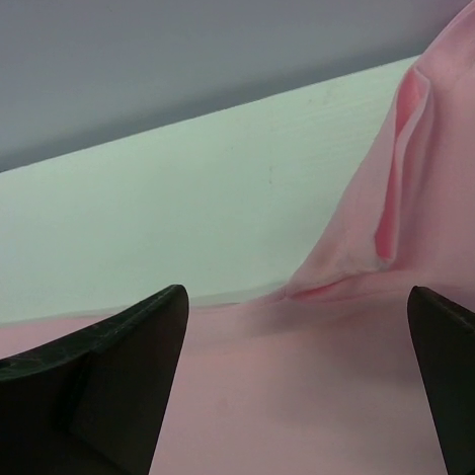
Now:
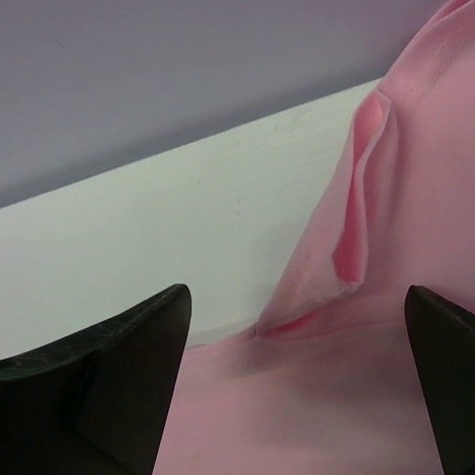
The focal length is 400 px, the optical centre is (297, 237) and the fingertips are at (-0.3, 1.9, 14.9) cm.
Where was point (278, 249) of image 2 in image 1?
[310, 218]
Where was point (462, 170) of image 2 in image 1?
out of view
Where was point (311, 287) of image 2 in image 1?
[346, 259]
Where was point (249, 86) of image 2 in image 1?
[285, 57]
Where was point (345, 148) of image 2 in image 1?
[381, 124]
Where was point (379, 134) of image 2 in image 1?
[419, 114]
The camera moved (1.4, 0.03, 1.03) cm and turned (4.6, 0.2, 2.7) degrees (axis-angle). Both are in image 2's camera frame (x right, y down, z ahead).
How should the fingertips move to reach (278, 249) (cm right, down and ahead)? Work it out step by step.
Match in image 1: (310, 218)
Lens distortion: small
With the camera's turn undone = (310, 218) rotated by (-4.6, -0.2, -2.7) degrees = (308, 250)
Shift in x = 308 − 278 = 30 px
Pixels from centre = 308 − 297 = 11 px
Depth = (focal length × move right − pixels from centre × move ahead) / shift = (400 × 1.4 − 11 × 1.03) / 30 = (560 − 11.33) / 30 = 548.67 / 30 = 18.3 cm
Right of the camera = (x − centre x) × depth / focal length = (278 − 297) × 18.3 / 400 = -0.9 cm
Down from the camera = (y − centre y) × depth / focal length = (249 − 237) × 18.3 / 400 = 0.5 cm
From the fingertips = (right, down, depth) − fingertips = (-0.9, 0.5, 18.3) − (-0.3, 1.9, 14.9) = (-0.6, -1.4, 3.4) cm
Would the fingertips close on that exact spot? no
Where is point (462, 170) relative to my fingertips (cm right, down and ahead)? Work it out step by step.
Match in image 1: out of view, so can't triangulate
Depth ≈ 15.4 cm
Right of the camera = (x − centre x) × depth / focal length = (462 − 297) × 15.4 / 400 = 6.4 cm
Down from the camera = (y − centre y) × depth / focal length = (170 − 237) × 15.4 / 400 = -2.6 cm
From the fingertips = (right, down, depth) − fingertips = (6.4, -2.6, 15.4) − (-0.3, 1.9, 14.9) = (6.7, -4.5, 0.5) cm
Would the fingertips close on that exact spot? no
